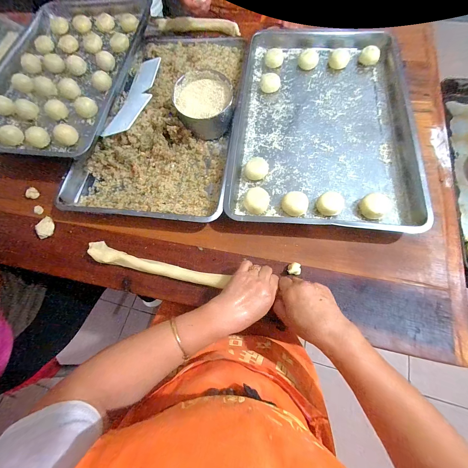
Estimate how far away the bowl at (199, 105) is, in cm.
57.1
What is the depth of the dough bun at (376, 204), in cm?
46.5
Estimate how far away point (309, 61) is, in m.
0.631
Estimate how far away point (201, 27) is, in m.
0.732
